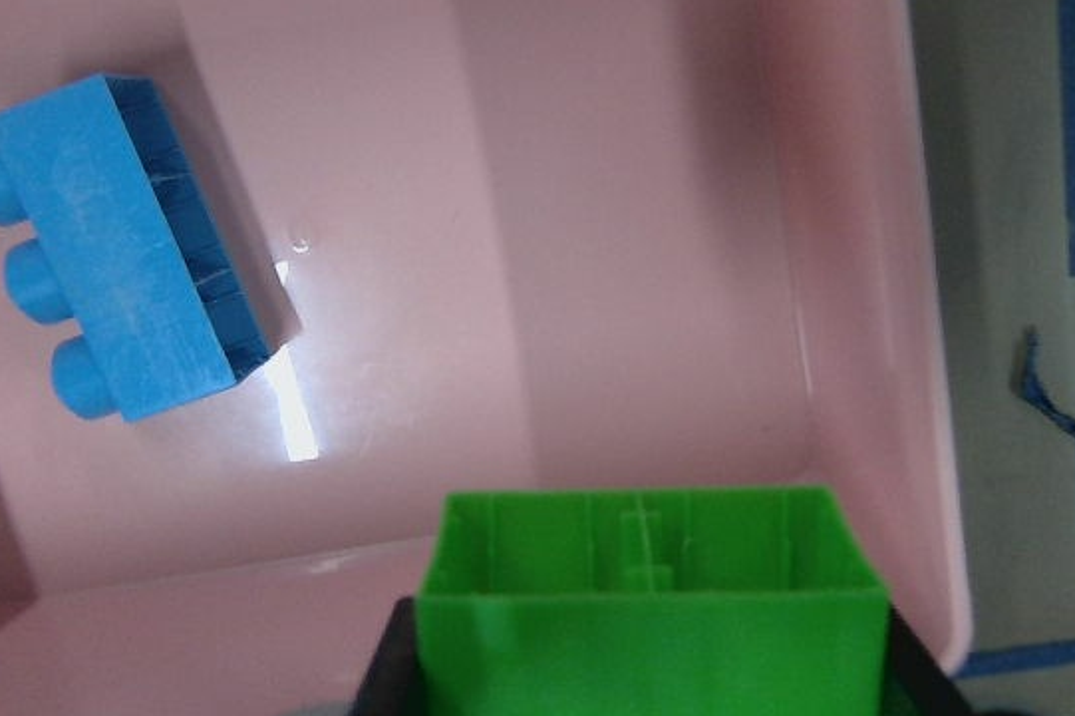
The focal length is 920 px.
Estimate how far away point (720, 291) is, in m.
0.258
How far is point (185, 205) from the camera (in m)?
0.246
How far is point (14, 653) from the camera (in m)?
0.280
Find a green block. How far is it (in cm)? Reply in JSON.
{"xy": [634, 635], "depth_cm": 12.5}
